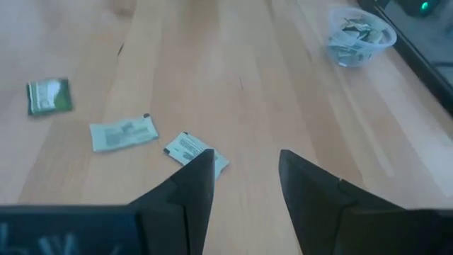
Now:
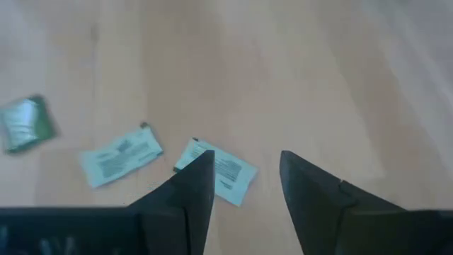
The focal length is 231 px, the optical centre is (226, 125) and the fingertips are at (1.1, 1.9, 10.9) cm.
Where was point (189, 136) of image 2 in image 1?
[181, 129]
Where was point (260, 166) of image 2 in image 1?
[231, 158]
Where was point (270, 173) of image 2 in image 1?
[238, 166]
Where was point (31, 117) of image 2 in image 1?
[56, 92]
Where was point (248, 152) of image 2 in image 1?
[223, 148]
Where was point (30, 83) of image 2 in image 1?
[62, 69]
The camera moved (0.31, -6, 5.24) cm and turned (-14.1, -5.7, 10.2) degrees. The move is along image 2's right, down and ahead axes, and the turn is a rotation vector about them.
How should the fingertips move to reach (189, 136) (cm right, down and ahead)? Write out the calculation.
In image 1: (181, 129)
Lens distortion: small
Without the rotation = (181, 129) rotated by (14.1, 5.7, -10.2) degrees = (200, 78)
Disparity in y = 78 - 136 = -58 px
Pixels from centre = 78 - 125 = -47 px
Depth = (focal length * move down - pixels from centre * move ahead) / disparity = (231 * (-6) - (-47) * 5.24) / (-58) = (-1386 - (-246.28)) / (-58) = -1139.72 / (-58) = 19.7 cm
Right of the camera = (x - centre x) * depth / focal length = (189 - 226) * 19.7 / 231 = -3.2 cm
Down from the camera = (y - centre y) * depth / focal length = (136 - 125) * 19.7 / 231 = 0.9 cm
From the fingertips = (right, down, depth) - fingertips = (-3.2, 0.9, 19.7) - (1.1, 1.9, 10.9) = (-4.3, -1.0, 8.8) cm
If I closed now, would that point be between the fingertips? no
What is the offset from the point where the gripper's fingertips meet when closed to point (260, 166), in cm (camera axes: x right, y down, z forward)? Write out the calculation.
In image 1: (231, 158)
Lens distortion: small
Without the rotation = (231, 158) rotated by (14.1, 5.7, -10.2) degrees = (255, 98)
Disparity in y = 98 - 166 = -68 px
Pixels from centre = 98 - 125 = -27 px
Depth = (focal length * move down - pixels from centre * move ahead) / disparity = (231 * (-6) - (-27) * 5.24) / (-68) = (-1386 - (-141.48)) / (-68) = -1244.52 / (-68) = 18.3 cm
Right of the camera = (x - centre x) * depth / focal length = (260 - 226) * 18.3 / 231 = 2.7 cm
Down from the camera = (y - centre y) * depth / focal length = (166 - 125) * 18.3 / 231 = 3.2 cm
From the fingertips = (right, down, depth) - fingertips = (2.7, 3.2, 18.3) - (1.1, 1.9, 10.9) = (1.6, 1.3, 7.4) cm
If I closed now, would that point be between the fingertips? no
